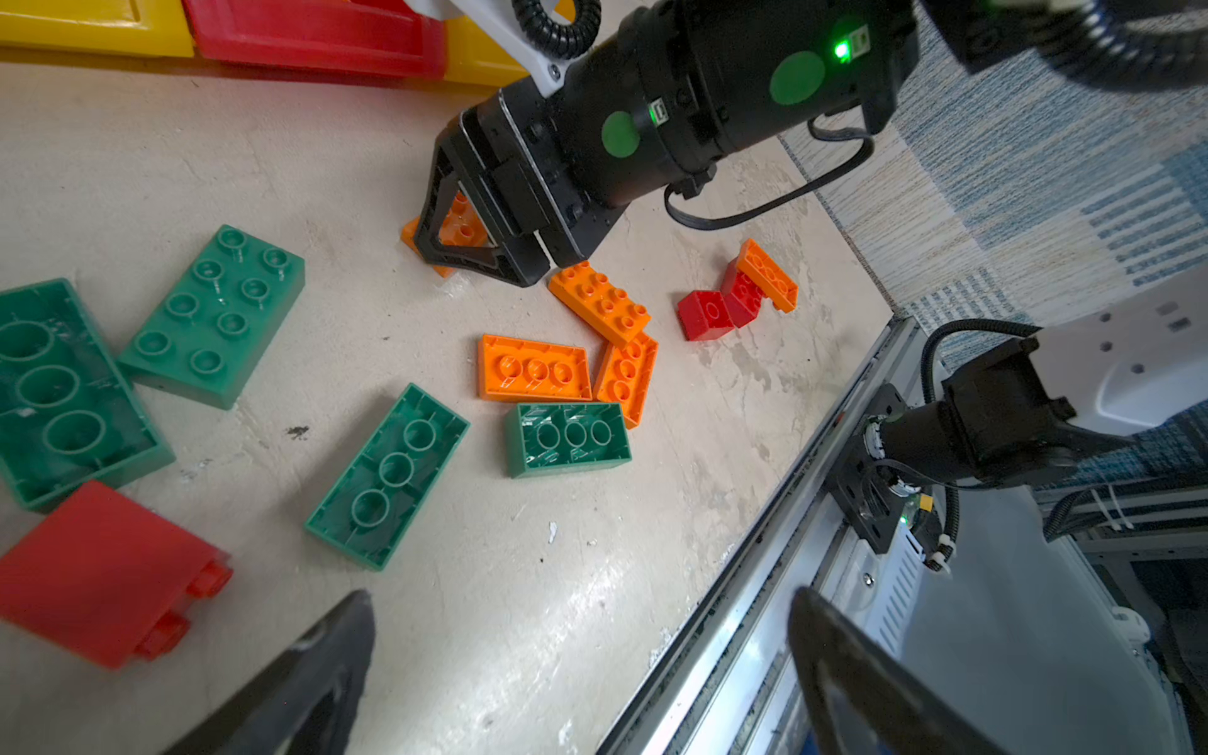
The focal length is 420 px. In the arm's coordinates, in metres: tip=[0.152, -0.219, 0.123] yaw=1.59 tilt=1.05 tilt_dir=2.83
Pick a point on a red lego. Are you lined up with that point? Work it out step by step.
Red lego: pixel (102, 577)
Where the gripper would land if lowered vertically: (446, 610)
Offset right in the image ≈ -0.103 m
Offset up in the image ≈ 0.008 m
Image right, in the arm's axes = (cos(yaw), sin(yaw)) = (cos(1.59), sin(1.59)) = (-0.019, 1.000)
Image up, in the arm's axes = (-sin(yaw), cos(yaw)) = (-1.000, -0.019)
Move = offset right × image right + offset up × image up = -0.103 × (-0.019, 1.000) + 0.008 × (-1.000, -0.019) = (-0.006, -0.103) m
Target = tip + move = (0.152, -0.219) + (-0.006, -0.103) = (0.146, -0.322) m
Length of the move = √((-0.006)² + (-0.103)²) = 0.103 m
Lined up (within 0.02 m)? 0.103 ≥ 0.02, so no
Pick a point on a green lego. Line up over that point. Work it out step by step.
Green lego: pixel (362, 517)
Where the gripper would land if lowered vertically: (446, 610)
Offset right in the image ≈ -0.041 m
Offset up in the image ≈ 0.030 m
Image right, in the arm's axes = (cos(yaw), sin(yaw)) = (cos(1.59), sin(1.59)) = (-0.019, 1.000)
Image up, in the arm's axes = (-sin(yaw), cos(yaw)) = (-1.000, -0.019)
Move = offset right × image right + offset up × image up = -0.041 × (-0.019, 1.000) + 0.030 × (-1.000, -0.019) = (-0.029, -0.042) m
Target = tip + move = (0.152, -0.219) + (-0.029, -0.042) = (0.123, -0.261) m
Length of the move = √((-0.029)² + (-0.042)²) = 0.051 m
Lined up already (within 0.02 m)? 0.051 ≥ 0.02, so no
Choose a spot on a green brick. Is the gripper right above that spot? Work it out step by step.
Green brick: pixel (199, 344)
Where the gripper would land if lowered vertically: (446, 610)
Offset right in the image ≈ -0.107 m
Offset up in the image ≈ 0.081 m
Image right, in the arm's axes = (cos(yaw), sin(yaw)) = (cos(1.59), sin(1.59)) = (-0.019, 1.000)
Image up, in the arm's axes = (-sin(yaw), cos(yaw)) = (-1.000, -0.019)
Move = offset right × image right + offset up × image up = -0.107 × (-0.019, 1.000) + 0.081 × (-1.000, -0.019) = (-0.079, -0.109) m
Target = tip + move = (0.152, -0.219) + (-0.079, -0.109) = (0.073, -0.328) m
Length of the move = √((-0.079)² + (-0.109)²) = 0.135 m
Lined up (within 0.02 m)? 0.135 ≥ 0.02, so no
